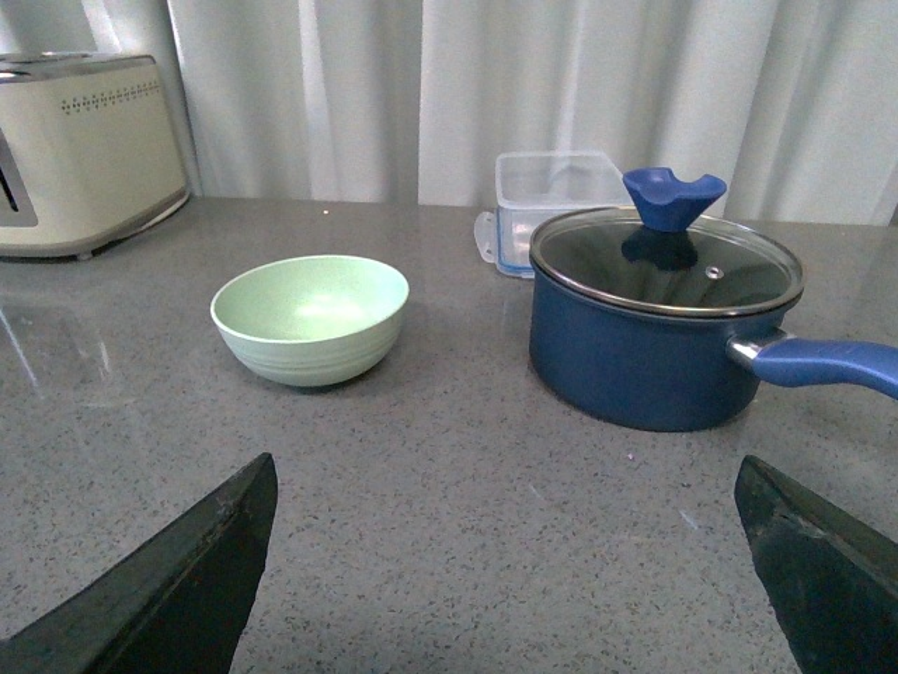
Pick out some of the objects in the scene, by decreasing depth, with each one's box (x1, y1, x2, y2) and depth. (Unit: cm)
clear plastic container: [474, 152, 631, 278], 72.3 cm
white curtain: [0, 0, 898, 225], 66.0 cm
cream toaster: [0, 53, 189, 258], 56.5 cm
light green bowl: [210, 256, 408, 386], 44.3 cm
blue pot with lid: [529, 167, 898, 431], 29.9 cm

